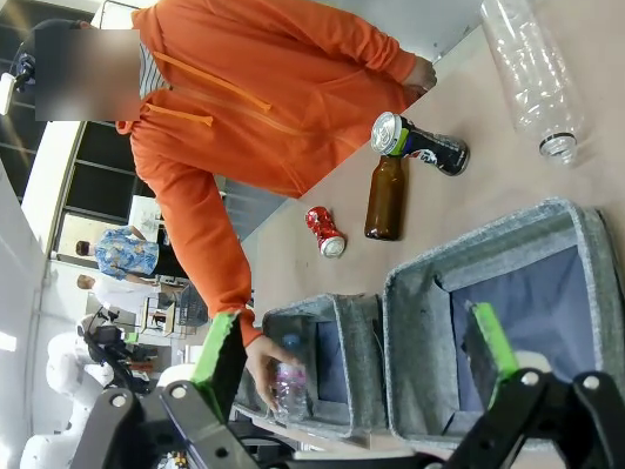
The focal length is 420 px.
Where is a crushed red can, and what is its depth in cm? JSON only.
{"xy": [330, 240], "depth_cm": 81.4}
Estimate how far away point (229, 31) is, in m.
0.75
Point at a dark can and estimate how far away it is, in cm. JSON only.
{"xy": [396, 136], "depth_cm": 51.8}
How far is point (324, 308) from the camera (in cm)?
66.8
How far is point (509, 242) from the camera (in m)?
0.43
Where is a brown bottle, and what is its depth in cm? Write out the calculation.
Position in the image: (383, 225)
Edge pixels: (370, 196), (403, 200)
Size in pixels = √((403 - 370)² + (200 - 196)²) = 33 px
True size ≈ 5.3 cm
Depth = focal length × true size / size in pixels = 420 × 5.3 / 33 = 67.5 cm
